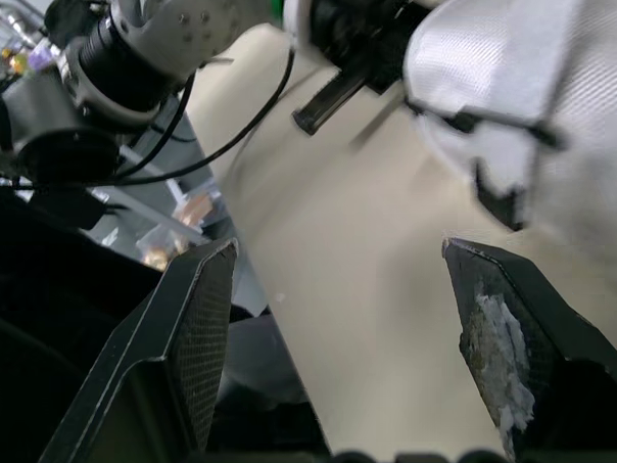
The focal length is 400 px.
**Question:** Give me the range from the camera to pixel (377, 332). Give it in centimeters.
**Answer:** 18.2cm

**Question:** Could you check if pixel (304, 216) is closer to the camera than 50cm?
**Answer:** yes

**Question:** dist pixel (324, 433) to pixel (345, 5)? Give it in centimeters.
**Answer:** 18.8cm

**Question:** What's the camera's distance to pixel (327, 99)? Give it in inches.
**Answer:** 7.7in

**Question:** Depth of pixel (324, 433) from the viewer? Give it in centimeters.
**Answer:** 17.6cm

